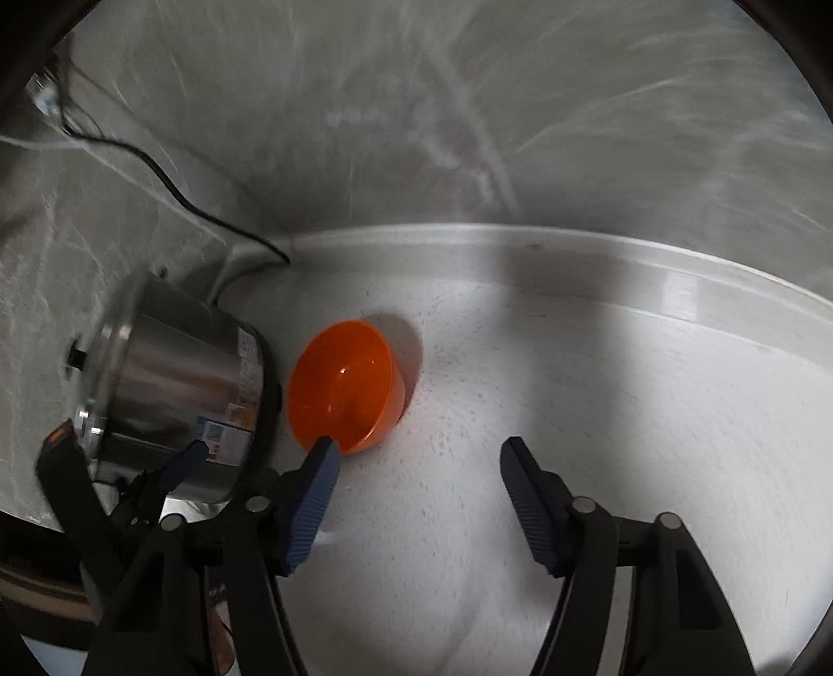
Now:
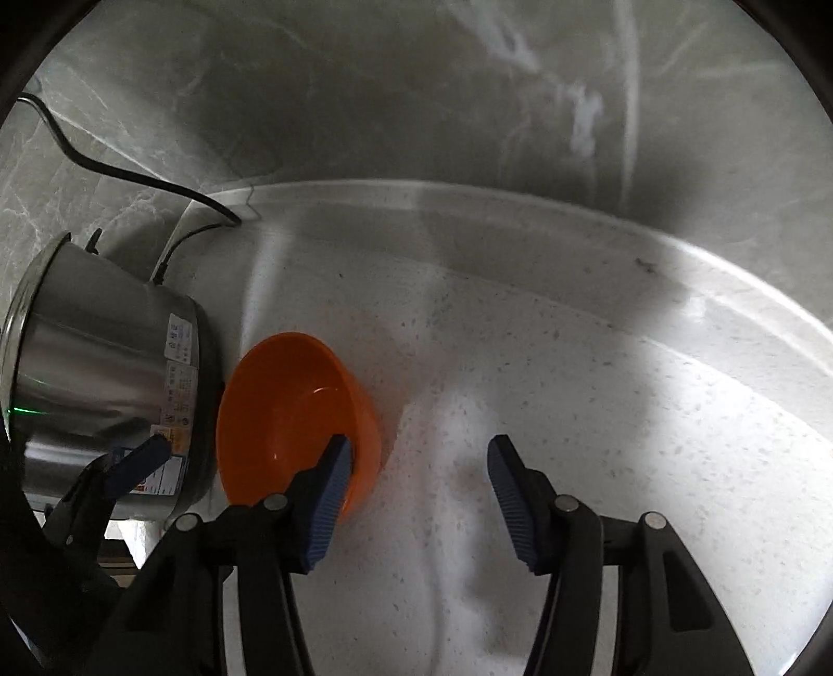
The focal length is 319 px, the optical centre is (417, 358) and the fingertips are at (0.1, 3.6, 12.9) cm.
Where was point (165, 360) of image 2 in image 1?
[239, 358]
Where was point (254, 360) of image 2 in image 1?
[317, 344]
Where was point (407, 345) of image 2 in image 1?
[425, 337]
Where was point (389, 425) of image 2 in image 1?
[415, 394]
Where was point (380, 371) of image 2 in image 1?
[405, 355]
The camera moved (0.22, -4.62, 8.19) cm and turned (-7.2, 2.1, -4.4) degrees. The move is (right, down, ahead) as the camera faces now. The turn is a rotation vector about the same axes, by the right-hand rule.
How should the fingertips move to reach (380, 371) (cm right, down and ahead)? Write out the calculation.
Match in image 1: (405, 355)
Lens distortion: small
Without the rotation = (405, 355) rotated by (7.2, -2.1, 4.4) degrees = (395, 313)
Shift in y = 313 − 371 = -58 px
Pixels from centre = 313 − 358 = -45 px
Depth = (focal length × move down − pixels from centre × move ahead) / shift = (319 × (-4.62) − (-45) × 8.19) / (-58) = (-1473.78 − (-368.55)) / (-58) = -1105.23 / (-58) = 19.1 cm
Right of the camera = (x − centre x) × depth / focal length = (380 − 417) × 19.1 / 319 = -2.2 cm
Down from the camera = (y − centre y) × depth / focal length = (371 − 358) × 19.1 / 319 = 0.8 cm
From the fingertips = (right, down, depth) − fingertips = (-2.2, 0.8, 19.1) − (0.1, 3.6, 12.9) = (-2.3, -2.8, 6.2) cm
If I closed now, would that point be between the fingertips? no
